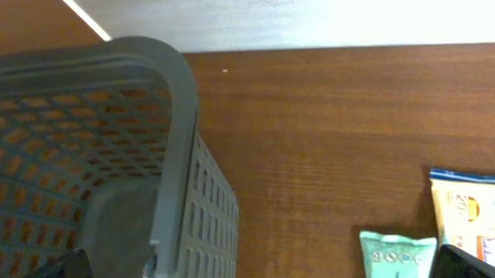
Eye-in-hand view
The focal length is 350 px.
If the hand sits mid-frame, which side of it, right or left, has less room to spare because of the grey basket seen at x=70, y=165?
left
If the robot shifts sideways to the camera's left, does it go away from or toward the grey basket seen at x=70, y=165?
toward
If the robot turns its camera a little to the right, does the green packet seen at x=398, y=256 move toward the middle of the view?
yes
